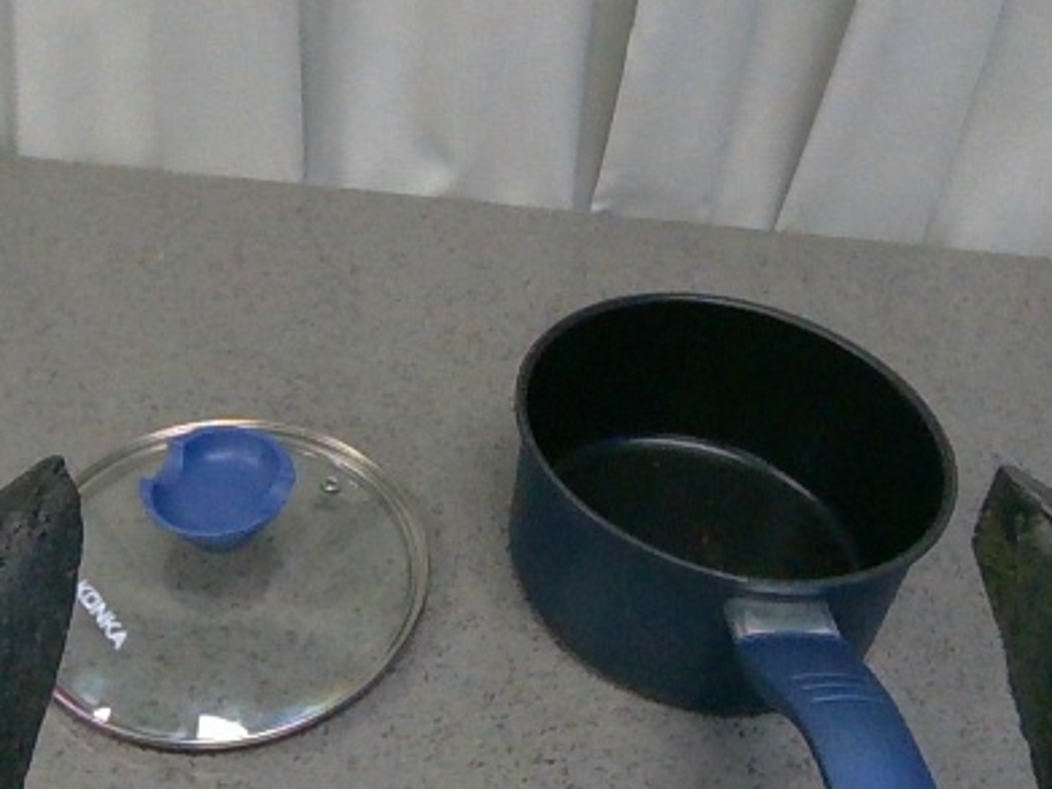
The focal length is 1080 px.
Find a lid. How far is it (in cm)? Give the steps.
Location: (216, 636)
Endpoints: (228, 747), (265, 423)
Apparent size = sqrt((265 - 228)**2 + (747 - 423)**2) = 326 px
Physical size ~ 12.3 cm
Distance = focal length * physical size / apparent size = 1080 * 12.3 / 326 = 40.7 cm
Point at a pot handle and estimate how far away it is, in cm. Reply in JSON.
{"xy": [808, 674], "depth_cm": 31.6}
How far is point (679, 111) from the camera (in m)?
0.672
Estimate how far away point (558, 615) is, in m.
0.416
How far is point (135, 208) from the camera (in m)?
0.699
